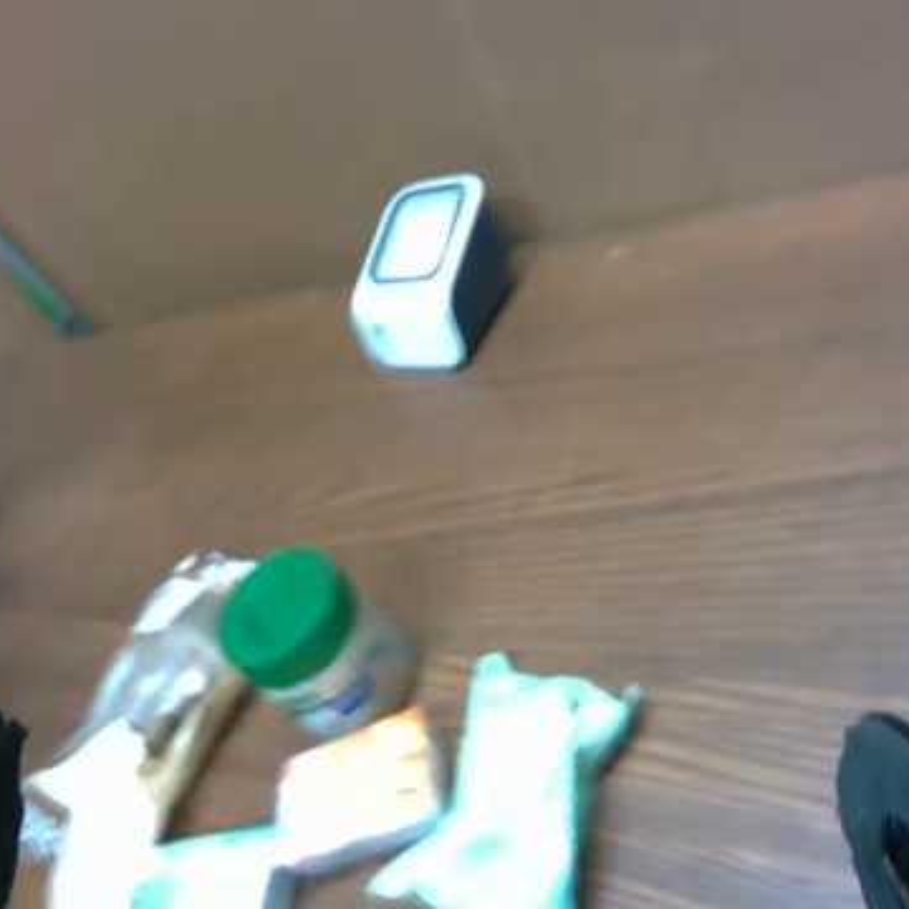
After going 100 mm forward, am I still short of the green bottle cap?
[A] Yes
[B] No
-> [A]
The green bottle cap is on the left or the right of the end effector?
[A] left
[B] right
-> [A]
